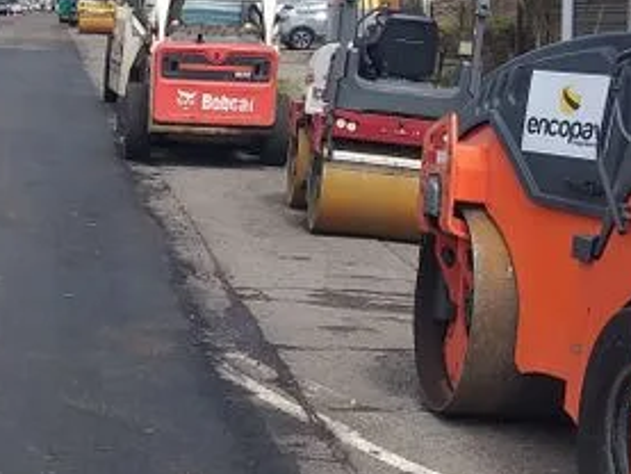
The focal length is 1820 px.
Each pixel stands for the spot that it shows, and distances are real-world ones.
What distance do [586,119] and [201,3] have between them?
13.2 m

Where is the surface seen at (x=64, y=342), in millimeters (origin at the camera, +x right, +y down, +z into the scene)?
(-1311, 555, 9458)

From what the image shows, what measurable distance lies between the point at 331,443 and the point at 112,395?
1.15 meters

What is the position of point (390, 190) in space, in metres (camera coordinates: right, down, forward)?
(0.56, -0.36, 13.90)

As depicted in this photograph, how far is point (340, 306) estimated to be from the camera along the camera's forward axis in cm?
1129

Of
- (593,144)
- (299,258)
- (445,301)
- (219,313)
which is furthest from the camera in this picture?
(299,258)

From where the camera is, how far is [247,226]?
14.8 metres

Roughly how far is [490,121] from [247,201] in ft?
29.3

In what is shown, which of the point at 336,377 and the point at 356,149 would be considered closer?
the point at 336,377

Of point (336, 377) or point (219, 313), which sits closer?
point (336, 377)

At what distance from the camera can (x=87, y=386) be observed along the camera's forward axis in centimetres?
846

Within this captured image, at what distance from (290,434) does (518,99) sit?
172 centimetres

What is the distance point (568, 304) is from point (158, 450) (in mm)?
1759

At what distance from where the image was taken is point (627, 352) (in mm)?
6009

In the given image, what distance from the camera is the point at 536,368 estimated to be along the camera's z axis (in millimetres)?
7222

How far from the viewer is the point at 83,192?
1639 cm

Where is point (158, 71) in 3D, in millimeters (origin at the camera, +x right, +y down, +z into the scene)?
(-1630, -1711, 18738)

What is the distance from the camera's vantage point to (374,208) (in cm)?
1402

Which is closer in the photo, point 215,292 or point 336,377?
point 336,377

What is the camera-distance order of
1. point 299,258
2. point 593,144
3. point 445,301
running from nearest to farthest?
point 593,144, point 445,301, point 299,258

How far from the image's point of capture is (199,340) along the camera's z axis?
32.1 ft

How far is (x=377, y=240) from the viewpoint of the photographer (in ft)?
46.9

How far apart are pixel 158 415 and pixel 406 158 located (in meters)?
6.18
